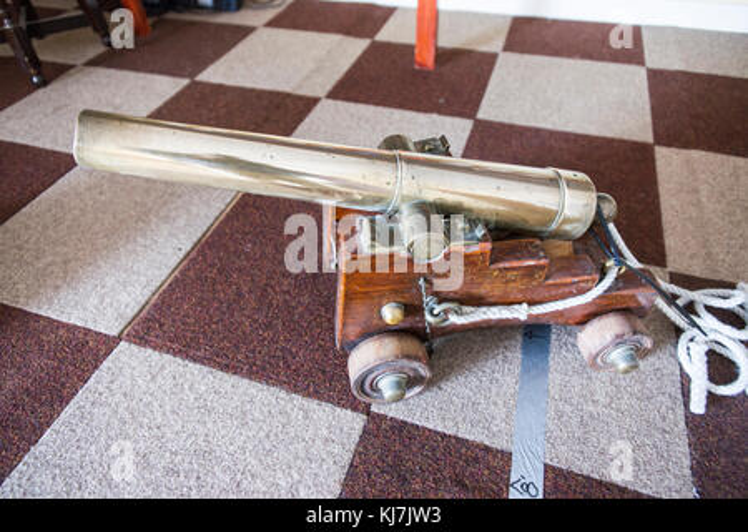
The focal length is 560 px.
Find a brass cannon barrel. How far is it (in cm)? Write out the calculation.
Location: (338, 175)
Endpoints: (78, 140), (592, 205)
Apparent span = √((592 - 78)² + (205 - 140)²) = 518 px
Physical span ≈ 84.2 cm
Distance = focal length · physical span / apparent span = 560 · 84.2 / 518 = 91.0 cm
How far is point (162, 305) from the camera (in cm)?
133.4
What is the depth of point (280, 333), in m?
1.269
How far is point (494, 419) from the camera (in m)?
1.130
